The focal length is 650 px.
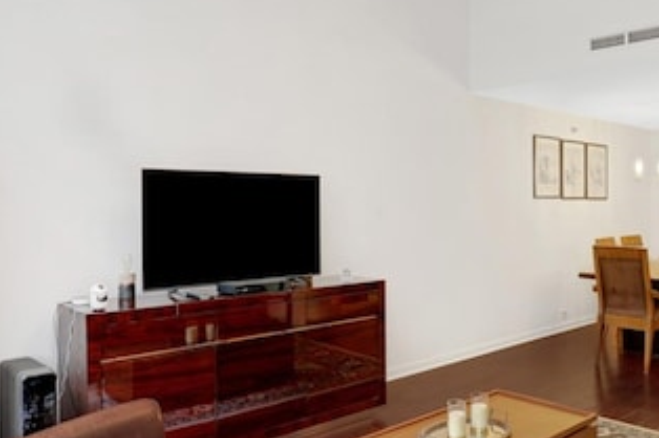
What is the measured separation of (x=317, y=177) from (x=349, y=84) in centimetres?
86

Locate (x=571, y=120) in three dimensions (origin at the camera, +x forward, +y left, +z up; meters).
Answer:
(6.60, -2.61, 1.06)

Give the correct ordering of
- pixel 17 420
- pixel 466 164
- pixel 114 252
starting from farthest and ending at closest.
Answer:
pixel 466 164, pixel 114 252, pixel 17 420

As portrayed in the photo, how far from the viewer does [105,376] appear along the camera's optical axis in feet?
10.6

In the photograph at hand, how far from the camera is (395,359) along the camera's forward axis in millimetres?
4972

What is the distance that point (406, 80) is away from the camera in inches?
199

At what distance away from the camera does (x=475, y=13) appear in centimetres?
549

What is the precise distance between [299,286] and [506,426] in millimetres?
1715

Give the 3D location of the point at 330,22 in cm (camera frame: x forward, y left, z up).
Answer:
(461, -3, 140)

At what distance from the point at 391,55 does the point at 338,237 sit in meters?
1.49

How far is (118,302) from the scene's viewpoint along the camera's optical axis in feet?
11.5

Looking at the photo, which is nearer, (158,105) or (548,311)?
(158,105)

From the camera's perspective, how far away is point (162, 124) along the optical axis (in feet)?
12.7

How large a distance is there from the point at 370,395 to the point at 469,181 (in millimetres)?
2226

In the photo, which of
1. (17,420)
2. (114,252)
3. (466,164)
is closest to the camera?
(17,420)

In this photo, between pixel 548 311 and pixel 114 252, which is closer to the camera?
pixel 114 252

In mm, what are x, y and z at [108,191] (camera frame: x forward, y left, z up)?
(3724, 1163, 150)

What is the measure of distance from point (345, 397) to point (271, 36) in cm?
236

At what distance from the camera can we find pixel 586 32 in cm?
461

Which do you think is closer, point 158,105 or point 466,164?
point 158,105

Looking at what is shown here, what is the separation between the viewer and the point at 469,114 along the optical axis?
5.55 m

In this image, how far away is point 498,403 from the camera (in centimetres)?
302

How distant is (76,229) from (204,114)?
0.98 metres
